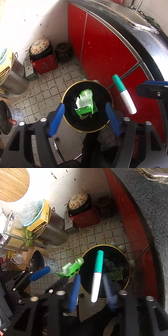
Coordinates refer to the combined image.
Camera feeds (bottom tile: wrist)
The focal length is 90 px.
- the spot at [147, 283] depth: 11.2 inches.
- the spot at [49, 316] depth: 1.9 inches.
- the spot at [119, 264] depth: 20.7 inches.
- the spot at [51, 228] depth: 35.3 inches.
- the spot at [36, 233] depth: 34.4 inches.
